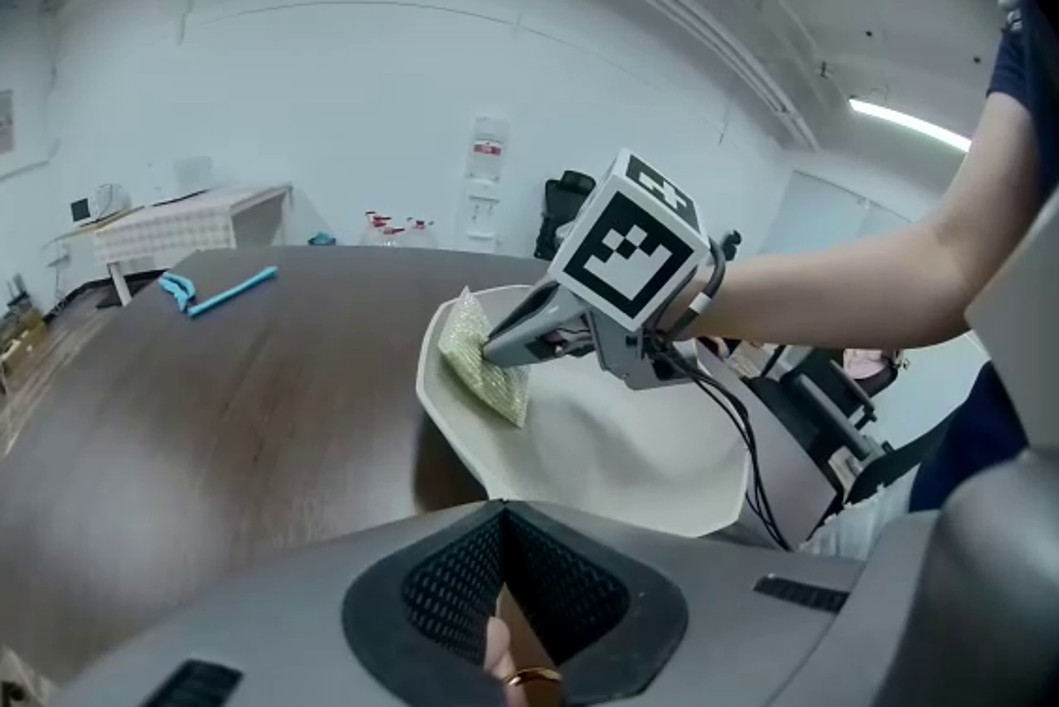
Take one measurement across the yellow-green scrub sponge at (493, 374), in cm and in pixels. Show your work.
Real size: about 12.1 cm
Edges: (450, 315), (524, 417)
Size in pixels = sqrt((524 - 450)^2 + (417 - 315)^2) = 126 px
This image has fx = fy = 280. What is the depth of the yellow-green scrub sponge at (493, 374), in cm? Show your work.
Depth = focal length * real size / size in pixels = 280 * 12.1 / 126 = 26.9 cm
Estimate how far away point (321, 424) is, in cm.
24.0
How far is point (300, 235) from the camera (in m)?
2.005
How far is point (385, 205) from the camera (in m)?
2.104
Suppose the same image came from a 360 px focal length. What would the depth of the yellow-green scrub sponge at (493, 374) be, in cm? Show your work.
Depth = focal length * real size / size in pixels = 360 * 12.1 / 126 = 34.6 cm
